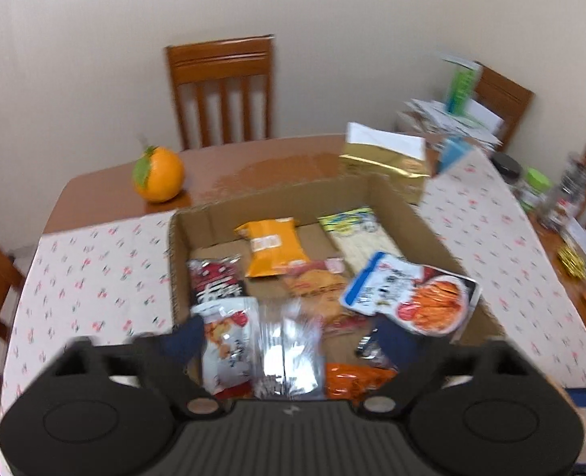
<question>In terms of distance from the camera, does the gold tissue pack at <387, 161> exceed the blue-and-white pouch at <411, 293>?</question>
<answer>yes</answer>
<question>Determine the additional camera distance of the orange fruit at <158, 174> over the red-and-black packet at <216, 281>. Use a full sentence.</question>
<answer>The offset in depth of the orange fruit at <158, 174> relative to the red-and-black packet at <216, 281> is 9.5 cm.</answer>
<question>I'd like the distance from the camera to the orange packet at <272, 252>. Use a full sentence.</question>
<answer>The estimated depth of the orange packet at <272, 252> from the camera is 30.0 cm.</answer>
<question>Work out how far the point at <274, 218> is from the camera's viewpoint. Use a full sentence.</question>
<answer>As far as I can tell, the point at <274, 218> is 34.5 cm from the camera.</answer>
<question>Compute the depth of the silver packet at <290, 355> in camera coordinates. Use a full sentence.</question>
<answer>The estimated depth of the silver packet at <290, 355> from the camera is 21.5 cm.</answer>
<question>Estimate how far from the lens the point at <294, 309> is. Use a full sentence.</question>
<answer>The estimated depth of the point at <294, 309> from the camera is 24.7 cm.</answer>
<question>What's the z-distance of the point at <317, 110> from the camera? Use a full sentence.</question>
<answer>The range from the camera to the point at <317, 110> is 117.8 cm.</answer>
